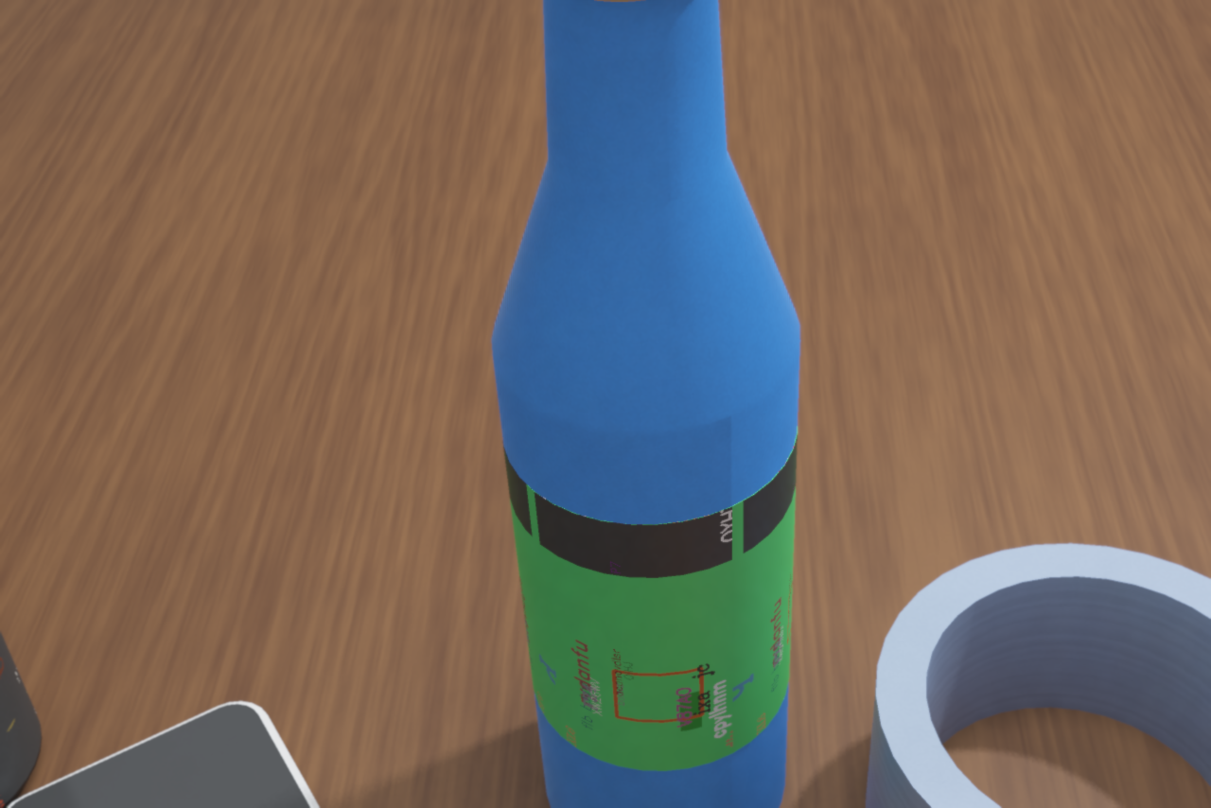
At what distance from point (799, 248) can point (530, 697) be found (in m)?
0.223

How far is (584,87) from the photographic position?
0.259m

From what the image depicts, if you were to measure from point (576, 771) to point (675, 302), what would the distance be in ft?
0.433

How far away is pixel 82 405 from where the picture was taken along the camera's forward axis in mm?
520

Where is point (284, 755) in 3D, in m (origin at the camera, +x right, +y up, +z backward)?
(-0.080, -0.088, -0.395)

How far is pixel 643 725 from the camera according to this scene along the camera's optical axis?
33.6cm

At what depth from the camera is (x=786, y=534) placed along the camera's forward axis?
324 mm

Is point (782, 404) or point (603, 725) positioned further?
point (603, 725)

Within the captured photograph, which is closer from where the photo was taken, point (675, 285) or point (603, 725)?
point (675, 285)

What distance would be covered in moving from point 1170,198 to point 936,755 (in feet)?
1.050

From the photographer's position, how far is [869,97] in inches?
25.62

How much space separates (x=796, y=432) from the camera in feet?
1.033

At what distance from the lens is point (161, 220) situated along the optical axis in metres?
0.606

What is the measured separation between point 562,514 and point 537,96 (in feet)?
1.289

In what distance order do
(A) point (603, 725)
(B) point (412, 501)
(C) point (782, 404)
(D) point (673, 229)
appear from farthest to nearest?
(B) point (412, 501) → (A) point (603, 725) → (C) point (782, 404) → (D) point (673, 229)

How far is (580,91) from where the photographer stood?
0.260 meters

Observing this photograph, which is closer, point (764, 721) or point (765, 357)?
point (765, 357)

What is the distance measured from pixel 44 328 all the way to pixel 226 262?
0.224 ft

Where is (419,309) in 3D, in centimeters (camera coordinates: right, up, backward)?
(-6.5, 3.3, -55.2)

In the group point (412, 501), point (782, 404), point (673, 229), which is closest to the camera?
point (673, 229)

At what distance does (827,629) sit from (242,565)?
169 millimetres

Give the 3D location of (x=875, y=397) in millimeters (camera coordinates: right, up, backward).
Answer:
(86, 2, -502)

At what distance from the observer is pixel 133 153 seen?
64.7 centimetres
